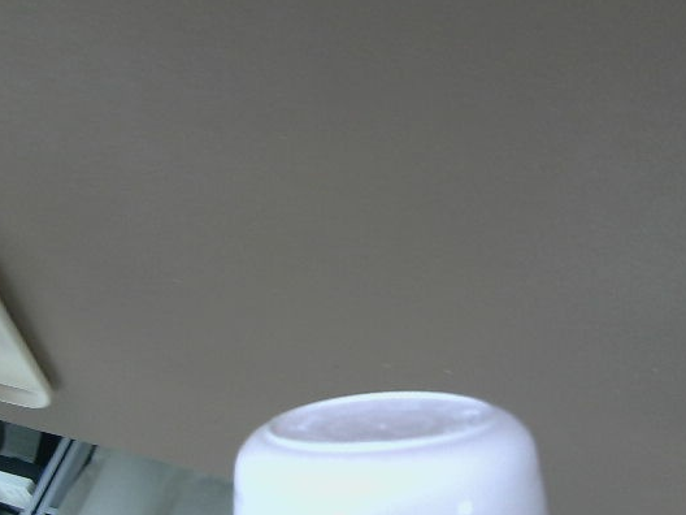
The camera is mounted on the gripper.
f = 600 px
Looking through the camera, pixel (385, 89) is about 25.3 centimetres away.
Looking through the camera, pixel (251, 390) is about 46.7 centimetres away.
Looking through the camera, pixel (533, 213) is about 28.6 centimetres away.
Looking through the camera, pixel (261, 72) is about 26.0 centimetres away.
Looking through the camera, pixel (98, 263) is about 38.6 centimetres away.
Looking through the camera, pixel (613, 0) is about 20.9 centimetres away.
